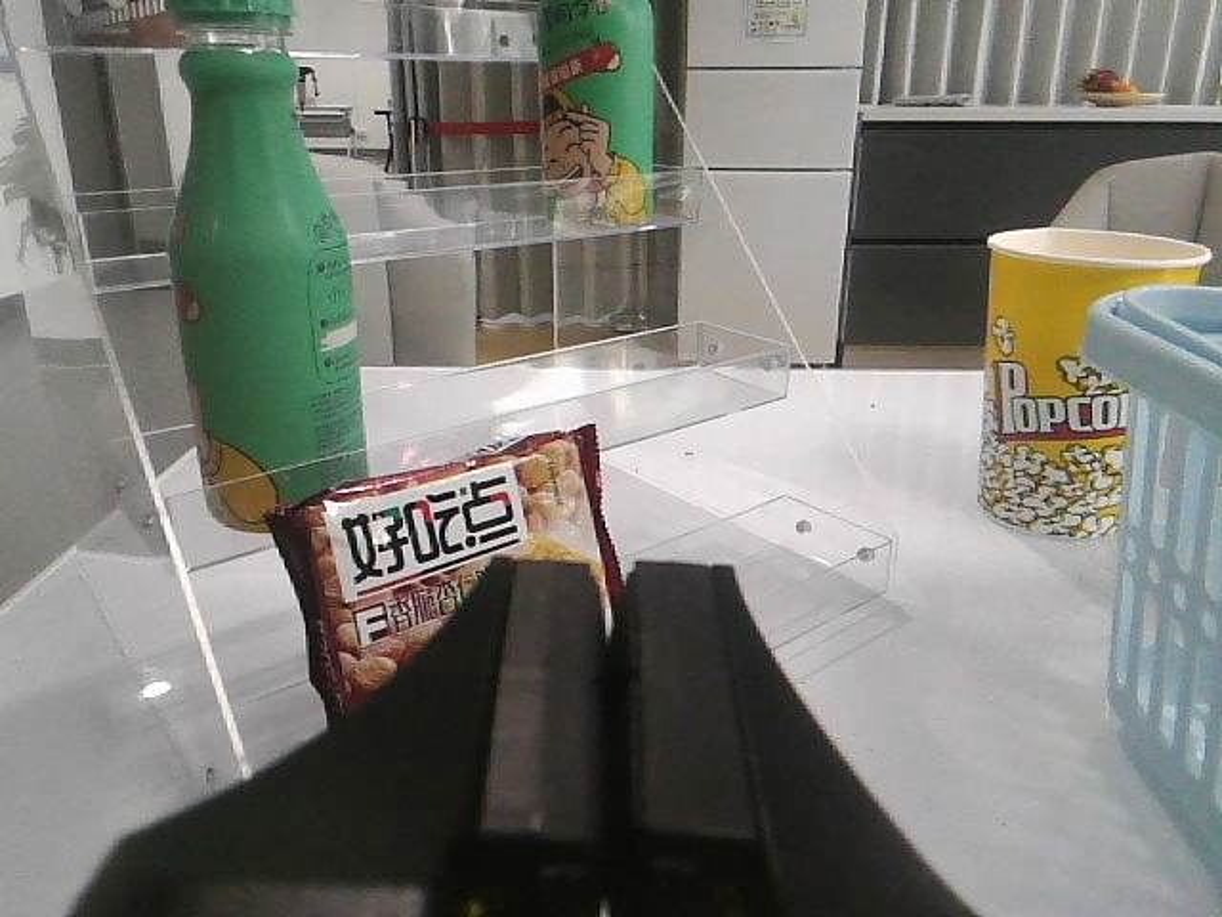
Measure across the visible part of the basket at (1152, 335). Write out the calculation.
Actual size ≈ 20.1 cm
Edges: (1152, 287), (1152, 788)
Apparent size = 788 − 287 = 501 px
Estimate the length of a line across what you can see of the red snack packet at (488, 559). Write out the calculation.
Actual size ≈ 13.1 cm
Edges: (302, 611), (604, 528)
Apparent size = √((604 − 302)² + (611 − 528)²) = 313 px
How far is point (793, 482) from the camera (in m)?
0.676
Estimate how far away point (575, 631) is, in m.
0.100
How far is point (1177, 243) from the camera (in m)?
0.562
